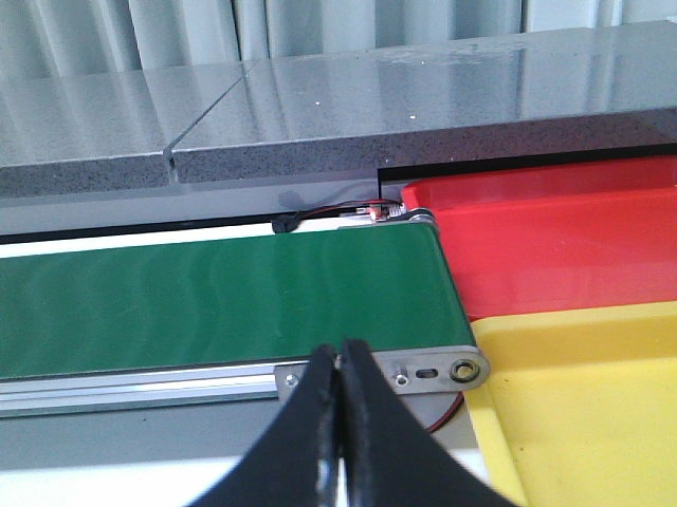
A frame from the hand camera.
Is it the red tray seen at x=569, y=237 or the yellow tray seen at x=574, y=409 that is farther from the gripper's fingertips? -> the red tray
Straight-line distance from the fingertips of the gripper to the green conveyor belt seen at x=261, y=298: greater than 300 mm? -> no
